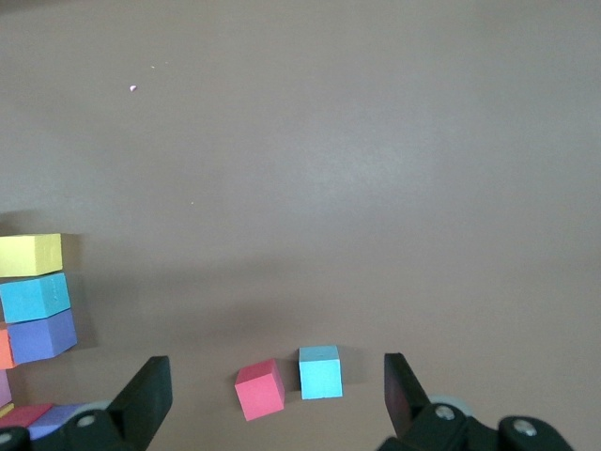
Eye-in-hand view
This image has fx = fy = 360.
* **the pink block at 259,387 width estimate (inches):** 2.6
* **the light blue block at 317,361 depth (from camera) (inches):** 21.5
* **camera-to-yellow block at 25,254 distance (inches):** 20.5
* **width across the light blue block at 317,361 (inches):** 2.3
